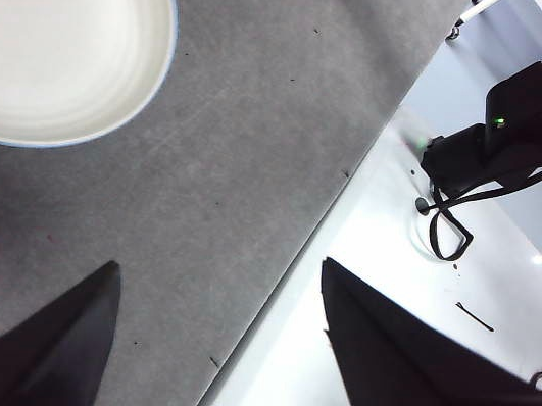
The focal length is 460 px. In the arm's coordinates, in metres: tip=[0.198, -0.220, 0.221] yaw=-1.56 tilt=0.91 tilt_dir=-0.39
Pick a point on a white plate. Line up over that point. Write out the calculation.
White plate: pixel (12, 18)
Spot straight below the gripper: (79, 340)
Offset right in the picture ≈ -0.074 m
Offset up in the picture ≈ 0.186 m
Picture right, in the arm's axes = (cos(yaw), sin(yaw)) = (cos(-1.56), sin(-1.56)) = (0.011, -1.000)
Picture up, in the arm's axes = (-sin(yaw), cos(yaw)) = (1.000, 0.011)
Move = offset right * picture right + offset up * picture up = -0.074 * (0.011, -1.000) + 0.186 * (1.000, 0.011) = (0.185, 0.076) m
Target = tip + move = (0.198, -0.220) + (0.185, 0.076) = (0.383, -0.144) m
Length of the move = sqrt(0.185^2 + 0.076^2) = 0.200 m
Lined up before the move (within 0.02 m)? 0.200 >= 0.02, so no
